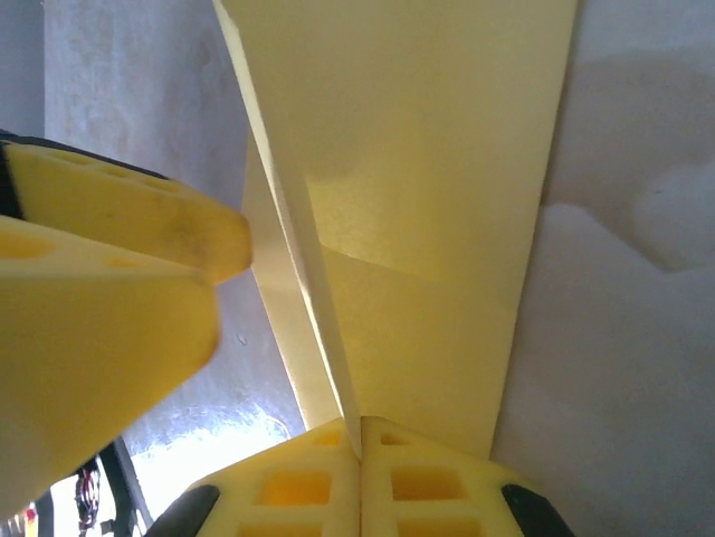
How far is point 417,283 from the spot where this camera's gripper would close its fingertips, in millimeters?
35

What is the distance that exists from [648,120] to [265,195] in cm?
10.7

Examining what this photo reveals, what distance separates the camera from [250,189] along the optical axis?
0.149 meters

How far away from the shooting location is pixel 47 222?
0.112 metres

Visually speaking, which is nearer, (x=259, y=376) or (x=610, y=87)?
(x=610, y=87)

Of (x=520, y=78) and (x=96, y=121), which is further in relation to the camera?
(x=96, y=121)

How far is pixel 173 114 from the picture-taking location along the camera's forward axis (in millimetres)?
195

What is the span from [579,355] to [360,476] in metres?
0.041

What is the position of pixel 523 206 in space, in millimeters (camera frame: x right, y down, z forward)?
(30, -12, 79)

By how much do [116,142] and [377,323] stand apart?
0.773ft

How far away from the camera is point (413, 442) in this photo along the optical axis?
77mm

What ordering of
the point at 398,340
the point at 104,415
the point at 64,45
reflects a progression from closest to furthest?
the point at 104,415 → the point at 398,340 → the point at 64,45

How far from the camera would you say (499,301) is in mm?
83

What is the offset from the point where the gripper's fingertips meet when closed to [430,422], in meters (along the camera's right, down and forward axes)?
(0.015, -0.003, 0.003)

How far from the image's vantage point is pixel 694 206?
6.1cm

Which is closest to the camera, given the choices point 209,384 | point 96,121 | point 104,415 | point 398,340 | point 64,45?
point 104,415

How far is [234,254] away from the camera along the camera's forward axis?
12.0 cm

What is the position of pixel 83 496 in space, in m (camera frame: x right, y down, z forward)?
(-0.225, 0.182, 0.355)

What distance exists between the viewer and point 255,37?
5.36 inches

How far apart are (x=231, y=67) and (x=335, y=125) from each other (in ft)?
0.218

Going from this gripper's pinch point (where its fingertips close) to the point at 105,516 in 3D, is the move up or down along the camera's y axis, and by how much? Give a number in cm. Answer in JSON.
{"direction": "down", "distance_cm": 14.4}

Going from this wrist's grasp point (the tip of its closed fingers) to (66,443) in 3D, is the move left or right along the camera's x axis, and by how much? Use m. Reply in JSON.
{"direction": "left", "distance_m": 0.039}

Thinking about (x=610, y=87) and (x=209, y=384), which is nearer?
(x=610, y=87)

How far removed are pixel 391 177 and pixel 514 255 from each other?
34 millimetres

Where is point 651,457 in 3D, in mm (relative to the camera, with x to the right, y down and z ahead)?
(45, 28, 67)

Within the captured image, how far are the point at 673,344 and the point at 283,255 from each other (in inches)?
4.03

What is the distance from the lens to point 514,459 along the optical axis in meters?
0.084
